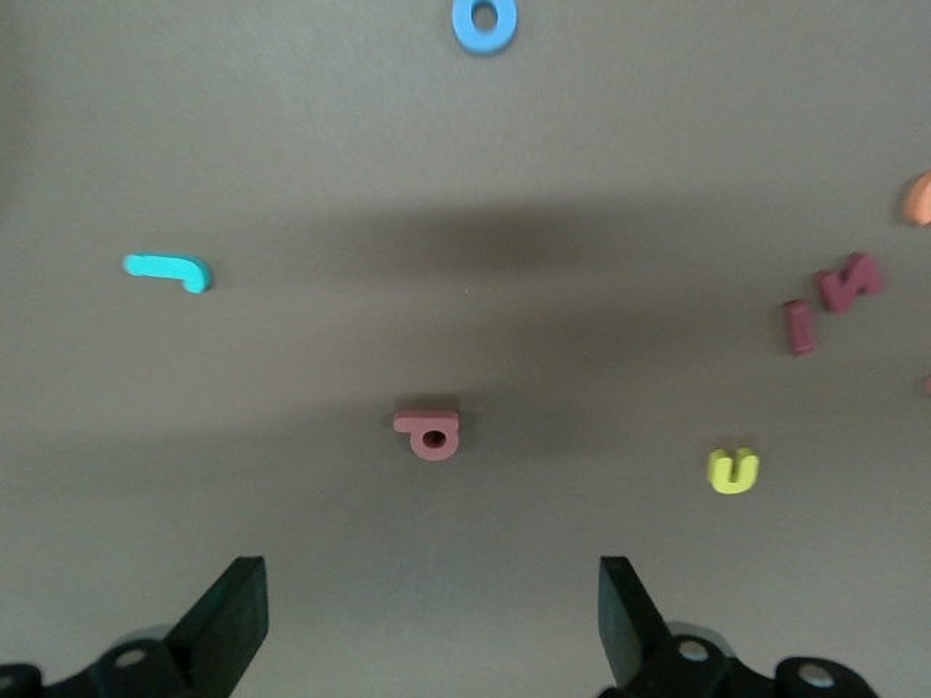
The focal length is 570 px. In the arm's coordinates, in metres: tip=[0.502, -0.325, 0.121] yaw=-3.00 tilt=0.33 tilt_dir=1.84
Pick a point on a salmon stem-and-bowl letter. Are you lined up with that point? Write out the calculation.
Salmon stem-and-bowl letter: at (428, 434)
Spot straight below the gripper: (436, 382)
Offset right in the picture: about -0.006 m
Offset up in the picture: about -0.028 m
Picture right, in the arm's axes = (cos(yaw), sin(yaw)) = (cos(-3.00), sin(-3.00)) = (-0.990, -0.141)
Picture up, in the arm's axes = (-sin(yaw), cos(yaw)) = (0.141, -0.990)
Move = offset right * picture right + offset up * picture up = -0.006 * (-0.990, -0.141) + (-0.028) * (0.141, -0.990) = (0.002, 0.029) m
New position = tip + move = (0.502, -0.325) + (0.002, 0.029) = (0.504, -0.296) m
Distance to move = sqrt(0.002^2 + 0.029^2) = 0.029 m
Lined up (within 0.02 m)? 0.029 >= 0.02, so no
